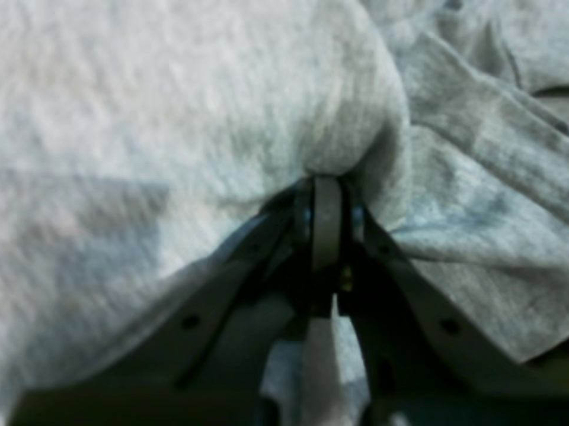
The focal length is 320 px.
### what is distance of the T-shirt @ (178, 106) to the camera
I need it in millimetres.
93

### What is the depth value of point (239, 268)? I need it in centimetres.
8.1

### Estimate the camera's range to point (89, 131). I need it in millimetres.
90

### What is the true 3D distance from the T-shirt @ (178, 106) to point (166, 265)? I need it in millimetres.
45

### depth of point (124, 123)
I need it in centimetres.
9.2

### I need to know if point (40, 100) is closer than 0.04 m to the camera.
no

